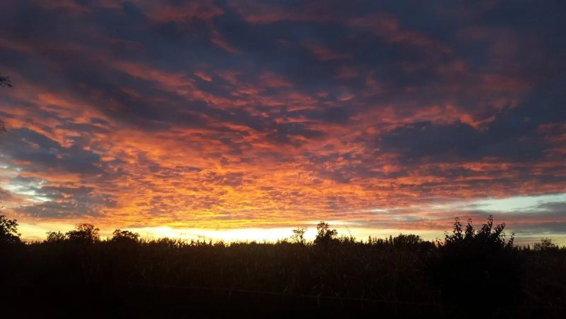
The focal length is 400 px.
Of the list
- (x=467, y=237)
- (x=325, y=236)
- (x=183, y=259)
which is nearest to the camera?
(x=467, y=237)

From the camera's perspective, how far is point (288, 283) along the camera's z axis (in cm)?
1684

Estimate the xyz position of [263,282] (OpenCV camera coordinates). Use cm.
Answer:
(-83, 528, 1731)

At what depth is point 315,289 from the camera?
16219 mm

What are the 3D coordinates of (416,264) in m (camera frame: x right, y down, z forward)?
(5.63, 4.42, 16.98)

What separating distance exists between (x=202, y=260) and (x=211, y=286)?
261cm

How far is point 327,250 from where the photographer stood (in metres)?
22.2

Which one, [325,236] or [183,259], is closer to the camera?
[183,259]

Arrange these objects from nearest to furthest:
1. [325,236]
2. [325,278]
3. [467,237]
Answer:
[467,237], [325,278], [325,236]

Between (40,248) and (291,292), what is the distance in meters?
18.4

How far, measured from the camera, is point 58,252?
831 inches

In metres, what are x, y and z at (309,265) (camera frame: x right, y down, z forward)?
(1.21, 4.79, 18.30)

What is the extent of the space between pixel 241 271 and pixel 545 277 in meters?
13.6

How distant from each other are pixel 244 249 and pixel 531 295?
13.4m

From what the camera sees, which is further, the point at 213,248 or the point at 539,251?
the point at 539,251

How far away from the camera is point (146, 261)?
65.0 feet

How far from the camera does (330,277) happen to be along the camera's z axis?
1702 cm

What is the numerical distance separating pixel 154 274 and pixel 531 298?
16105mm

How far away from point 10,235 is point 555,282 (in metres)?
31.7

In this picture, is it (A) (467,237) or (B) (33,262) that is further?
(B) (33,262)

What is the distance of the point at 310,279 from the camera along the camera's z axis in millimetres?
17016

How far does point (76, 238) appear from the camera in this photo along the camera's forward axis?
2334 centimetres

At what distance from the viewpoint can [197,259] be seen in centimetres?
2036
